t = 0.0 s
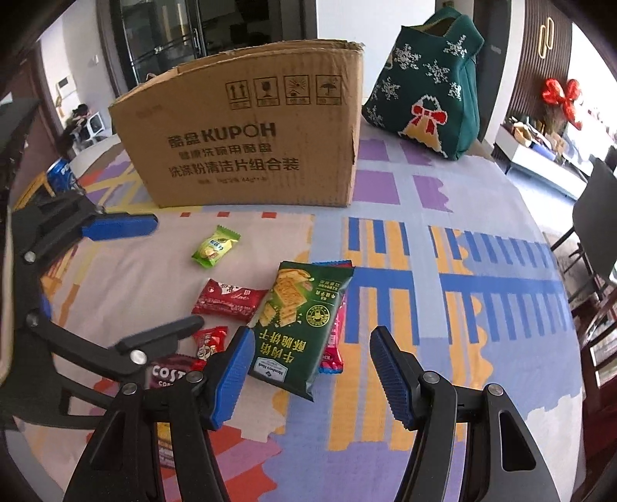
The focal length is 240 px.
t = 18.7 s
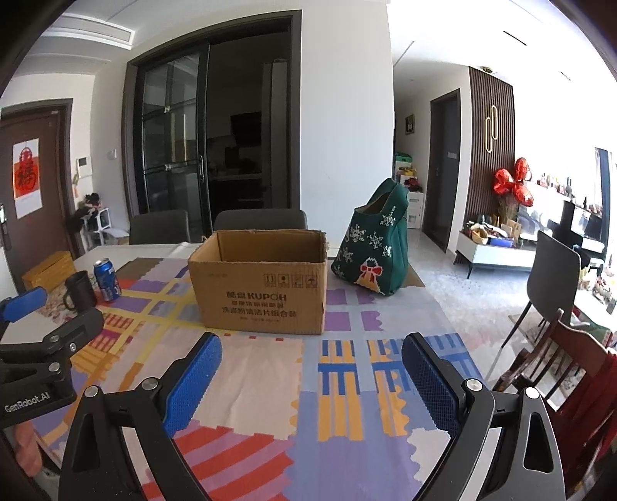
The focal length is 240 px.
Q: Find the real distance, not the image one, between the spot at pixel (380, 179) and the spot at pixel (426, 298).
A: 112.9 centimetres
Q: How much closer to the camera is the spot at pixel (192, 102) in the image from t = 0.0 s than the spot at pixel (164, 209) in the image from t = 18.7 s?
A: 159.5 centimetres
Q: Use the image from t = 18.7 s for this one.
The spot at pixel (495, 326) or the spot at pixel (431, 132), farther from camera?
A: The spot at pixel (431, 132)
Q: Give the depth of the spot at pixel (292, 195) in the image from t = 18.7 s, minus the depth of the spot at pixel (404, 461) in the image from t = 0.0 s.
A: 139.9 centimetres
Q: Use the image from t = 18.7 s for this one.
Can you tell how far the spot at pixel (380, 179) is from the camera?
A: 143.3 centimetres
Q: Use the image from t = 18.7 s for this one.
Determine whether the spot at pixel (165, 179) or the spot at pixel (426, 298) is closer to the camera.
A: The spot at pixel (426, 298)
